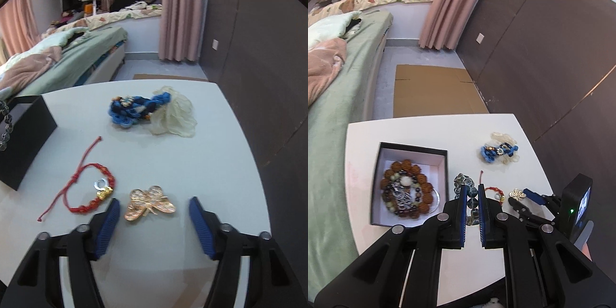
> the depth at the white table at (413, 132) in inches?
11 inches
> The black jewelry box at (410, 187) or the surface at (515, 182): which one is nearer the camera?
The black jewelry box at (410, 187)
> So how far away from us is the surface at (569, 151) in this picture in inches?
22 inches
